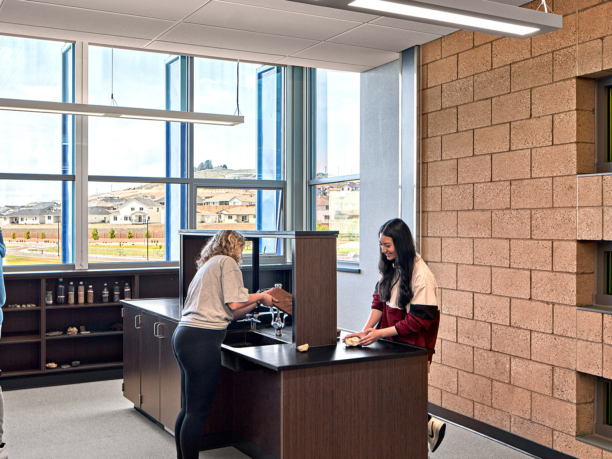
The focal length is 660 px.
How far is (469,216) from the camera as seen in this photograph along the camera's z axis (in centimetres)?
473

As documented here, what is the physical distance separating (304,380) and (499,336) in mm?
1885

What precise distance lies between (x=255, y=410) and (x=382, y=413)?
0.97 m

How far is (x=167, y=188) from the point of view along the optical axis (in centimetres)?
724

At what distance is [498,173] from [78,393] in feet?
13.0

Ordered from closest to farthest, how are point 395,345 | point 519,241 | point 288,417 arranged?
point 288,417
point 395,345
point 519,241

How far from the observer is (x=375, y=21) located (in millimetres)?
4590

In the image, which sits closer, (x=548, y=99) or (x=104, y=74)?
(x=548, y=99)

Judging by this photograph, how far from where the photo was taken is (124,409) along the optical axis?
5.20 m

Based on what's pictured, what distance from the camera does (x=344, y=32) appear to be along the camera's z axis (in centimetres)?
488

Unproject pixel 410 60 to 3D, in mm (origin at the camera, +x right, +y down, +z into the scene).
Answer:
(833, -1350, 5301)

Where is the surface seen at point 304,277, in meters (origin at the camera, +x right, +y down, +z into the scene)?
(-0.01, 0.25, 3.39)

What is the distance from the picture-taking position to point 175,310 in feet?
15.3

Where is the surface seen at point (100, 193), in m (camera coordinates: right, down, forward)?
(-2.16, -0.37, 6.80)

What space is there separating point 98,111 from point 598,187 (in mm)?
3881

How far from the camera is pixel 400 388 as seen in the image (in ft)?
11.2

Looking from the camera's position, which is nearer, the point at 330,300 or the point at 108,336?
the point at 330,300

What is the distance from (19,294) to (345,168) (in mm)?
3595

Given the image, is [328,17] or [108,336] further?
[108,336]

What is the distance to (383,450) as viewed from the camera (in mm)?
3353

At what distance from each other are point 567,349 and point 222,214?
4.54 m

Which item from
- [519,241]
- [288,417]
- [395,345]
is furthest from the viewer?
[519,241]

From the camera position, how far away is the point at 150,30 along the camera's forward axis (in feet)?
15.9
